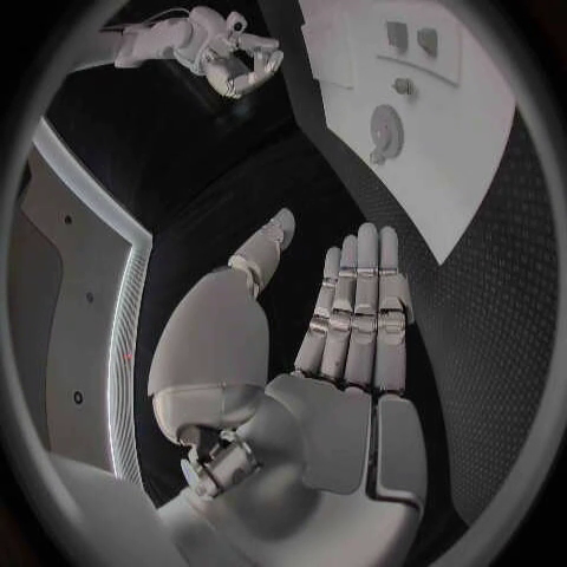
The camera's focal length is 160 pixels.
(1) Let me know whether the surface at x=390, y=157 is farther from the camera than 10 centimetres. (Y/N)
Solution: Y.
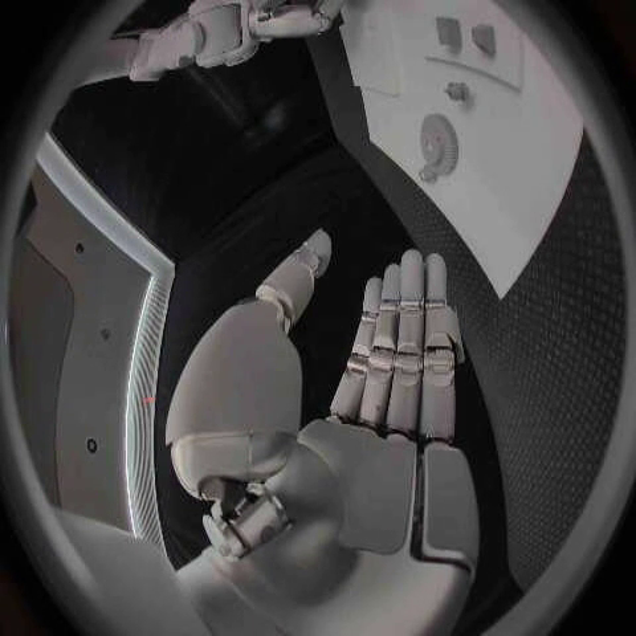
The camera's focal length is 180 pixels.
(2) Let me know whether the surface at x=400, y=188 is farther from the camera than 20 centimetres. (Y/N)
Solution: Y.
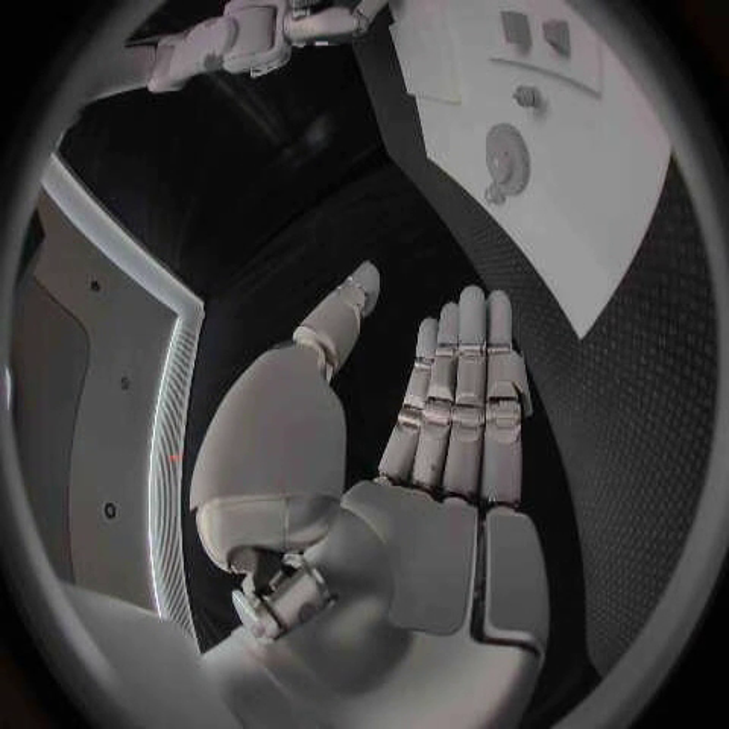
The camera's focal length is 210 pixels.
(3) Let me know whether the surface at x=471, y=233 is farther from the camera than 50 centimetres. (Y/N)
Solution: N.
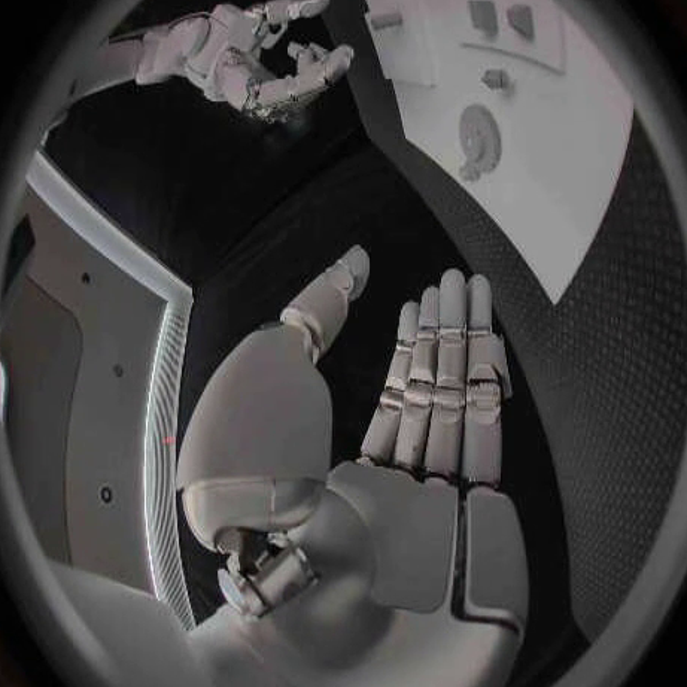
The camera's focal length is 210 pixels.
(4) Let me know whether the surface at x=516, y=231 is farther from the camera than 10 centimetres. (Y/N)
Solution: Y.
